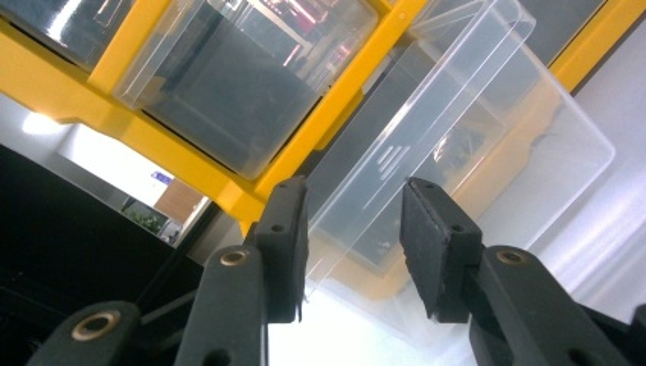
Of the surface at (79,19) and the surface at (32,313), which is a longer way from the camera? The surface at (32,313)
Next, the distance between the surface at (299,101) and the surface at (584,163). About 13.6 centimeters
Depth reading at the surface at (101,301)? About 108.7 centimeters
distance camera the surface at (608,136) About 16.3 centimeters
